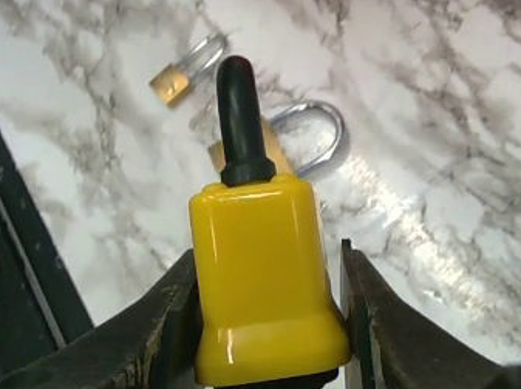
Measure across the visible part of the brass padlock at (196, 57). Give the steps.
True size ≈ 7.5 cm
Opposite edges: (158, 96), (221, 34)
Size in pixels = √((221 - 158)² + (96 - 34)²) = 88 px
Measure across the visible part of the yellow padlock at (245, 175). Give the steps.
True size ≈ 5.8 cm
Opposite edges: (229, 59), (275, 379)
Size in pixels = √((275 - 229)² + (379 - 59)²) = 323 px
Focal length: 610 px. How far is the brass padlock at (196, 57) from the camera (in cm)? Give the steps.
Distance from the camera = focal length · true size / size in pixels = 610 · 7.5 / 88 = 52.0 cm
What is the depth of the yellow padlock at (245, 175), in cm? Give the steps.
Distance from the camera = focal length · true size / size in pixels = 610 · 5.8 / 323 = 11.0 cm
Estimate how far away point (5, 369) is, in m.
0.46
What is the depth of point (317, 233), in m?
0.11
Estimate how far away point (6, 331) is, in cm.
47.0
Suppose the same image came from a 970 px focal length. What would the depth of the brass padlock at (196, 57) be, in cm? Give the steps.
Distance from the camera = focal length · true size / size in pixels = 970 · 7.5 / 88 = 82.7 cm
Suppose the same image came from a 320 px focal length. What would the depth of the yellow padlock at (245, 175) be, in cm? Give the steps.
Distance from the camera = focal length · true size / size in pixels = 320 · 5.8 / 323 = 5.7 cm
